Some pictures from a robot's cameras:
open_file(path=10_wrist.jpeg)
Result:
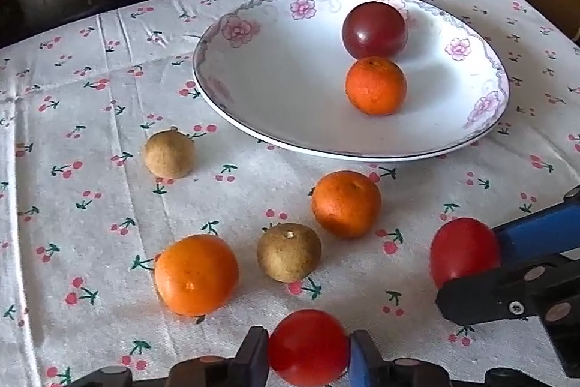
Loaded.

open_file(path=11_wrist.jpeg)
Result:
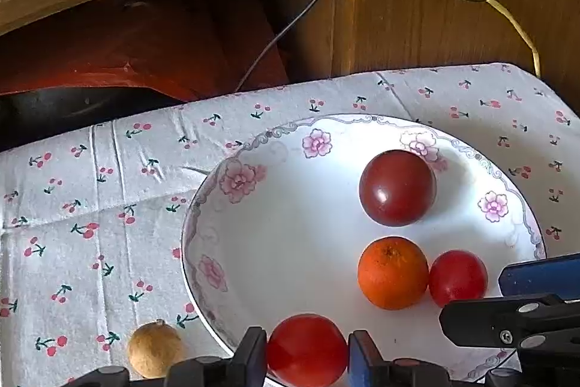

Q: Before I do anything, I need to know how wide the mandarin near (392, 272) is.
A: roughly 3.4 centimeters
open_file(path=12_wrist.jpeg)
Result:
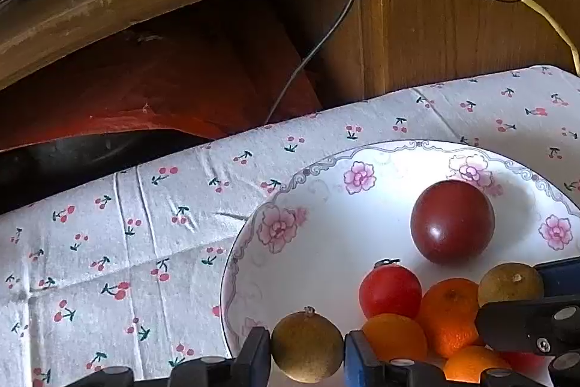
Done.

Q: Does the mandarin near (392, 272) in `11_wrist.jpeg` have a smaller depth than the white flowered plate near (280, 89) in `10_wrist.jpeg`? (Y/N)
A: Y
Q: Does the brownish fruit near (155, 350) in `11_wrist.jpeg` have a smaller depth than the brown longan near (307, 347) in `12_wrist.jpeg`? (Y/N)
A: N
